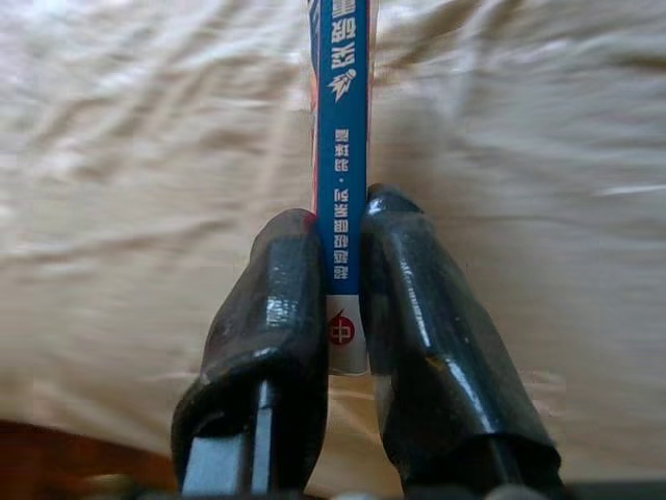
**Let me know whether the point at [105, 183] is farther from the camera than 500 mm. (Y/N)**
N.

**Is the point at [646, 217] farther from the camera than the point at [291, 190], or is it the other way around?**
point at [291, 190]

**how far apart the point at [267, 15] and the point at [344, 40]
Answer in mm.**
294

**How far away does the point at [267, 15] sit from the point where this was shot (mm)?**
335

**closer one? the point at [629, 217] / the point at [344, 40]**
point at [344, 40]

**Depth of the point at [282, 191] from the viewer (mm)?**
283

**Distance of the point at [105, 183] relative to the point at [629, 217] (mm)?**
375

